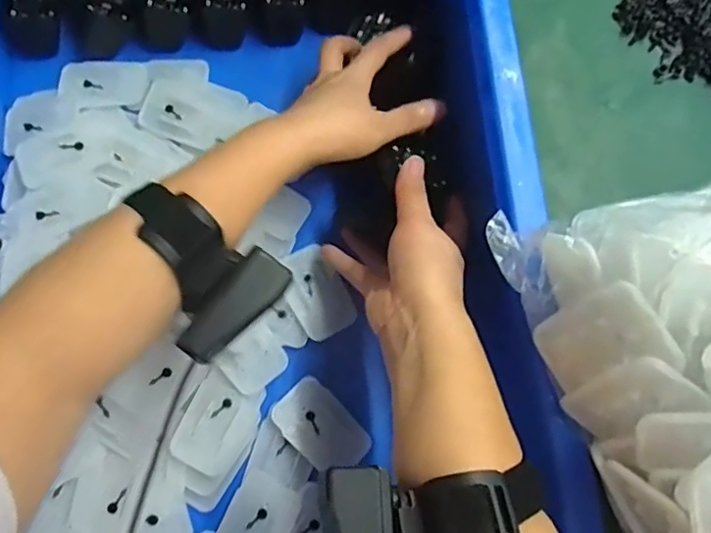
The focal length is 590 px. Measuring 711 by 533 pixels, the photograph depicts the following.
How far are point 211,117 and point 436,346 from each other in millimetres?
275

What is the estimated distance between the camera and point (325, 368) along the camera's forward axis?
17.41 inches

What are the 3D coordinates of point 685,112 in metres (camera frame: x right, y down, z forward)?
(0.197, -0.093, 0.353)

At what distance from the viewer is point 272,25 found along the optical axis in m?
0.470

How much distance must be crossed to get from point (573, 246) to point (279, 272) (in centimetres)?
15.8

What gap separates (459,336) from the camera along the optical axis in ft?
1.008

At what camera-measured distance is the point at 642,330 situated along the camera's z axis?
254 mm

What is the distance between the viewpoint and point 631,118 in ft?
1.163

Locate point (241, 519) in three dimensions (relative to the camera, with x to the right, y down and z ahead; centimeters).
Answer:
(-7.9, 17.4, 41.2)

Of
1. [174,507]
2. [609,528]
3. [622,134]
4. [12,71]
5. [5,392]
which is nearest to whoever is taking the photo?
[5,392]

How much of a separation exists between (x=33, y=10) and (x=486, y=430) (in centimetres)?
45.3

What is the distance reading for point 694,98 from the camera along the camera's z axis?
354 millimetres

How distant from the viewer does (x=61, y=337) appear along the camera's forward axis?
27.2 cm

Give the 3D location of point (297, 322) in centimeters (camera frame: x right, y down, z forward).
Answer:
(-4.4, 4.2, 44.3)

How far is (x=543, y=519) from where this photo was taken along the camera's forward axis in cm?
27.5

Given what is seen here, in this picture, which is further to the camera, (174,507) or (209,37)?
(209,37)

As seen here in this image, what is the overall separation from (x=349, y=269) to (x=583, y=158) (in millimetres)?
167

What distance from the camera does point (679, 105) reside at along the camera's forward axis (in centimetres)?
35.4

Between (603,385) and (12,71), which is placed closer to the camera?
(603,385)

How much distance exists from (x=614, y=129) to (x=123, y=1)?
1.214ft

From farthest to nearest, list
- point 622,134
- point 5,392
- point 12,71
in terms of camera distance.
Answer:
point 12,71
point 622,134
point 5,392

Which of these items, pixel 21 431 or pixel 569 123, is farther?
pixel 569 123

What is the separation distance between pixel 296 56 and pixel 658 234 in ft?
1.118
